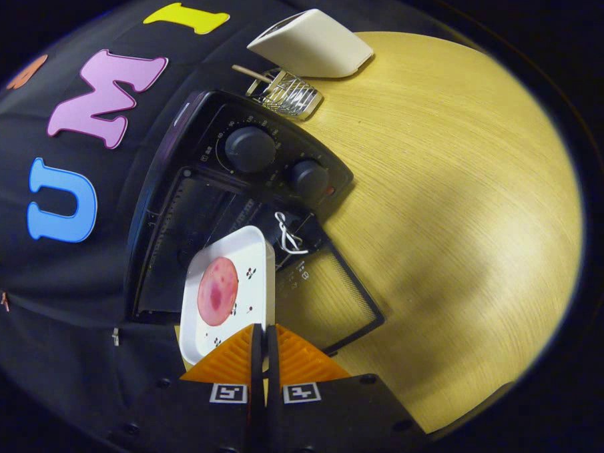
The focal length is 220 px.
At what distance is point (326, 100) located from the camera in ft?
1.089

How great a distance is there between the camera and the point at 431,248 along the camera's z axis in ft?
0.588

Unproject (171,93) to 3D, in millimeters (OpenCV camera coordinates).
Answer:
(-355, -460, 437)

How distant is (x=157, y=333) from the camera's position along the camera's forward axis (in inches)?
24.41

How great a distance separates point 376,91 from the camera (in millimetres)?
259

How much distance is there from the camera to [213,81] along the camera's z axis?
481 millimetres

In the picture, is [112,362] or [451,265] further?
[112,362]

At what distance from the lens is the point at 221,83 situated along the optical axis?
1.633 ft

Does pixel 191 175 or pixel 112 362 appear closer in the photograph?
pixel 191 175

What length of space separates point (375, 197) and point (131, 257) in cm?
26.4

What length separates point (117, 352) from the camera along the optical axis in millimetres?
470

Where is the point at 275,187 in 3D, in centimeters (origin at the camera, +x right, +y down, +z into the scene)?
(-2.2, -3.9, 18.7)

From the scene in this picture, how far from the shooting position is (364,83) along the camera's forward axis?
0.909 ft

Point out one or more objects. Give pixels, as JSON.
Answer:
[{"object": "toaster oven", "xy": [208, 209]}, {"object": "wooden table", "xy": [456, 209]}]

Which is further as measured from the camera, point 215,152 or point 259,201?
point 259,201

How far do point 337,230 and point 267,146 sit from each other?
0.149 meters

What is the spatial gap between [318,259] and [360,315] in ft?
0.311

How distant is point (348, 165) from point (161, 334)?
0.907m
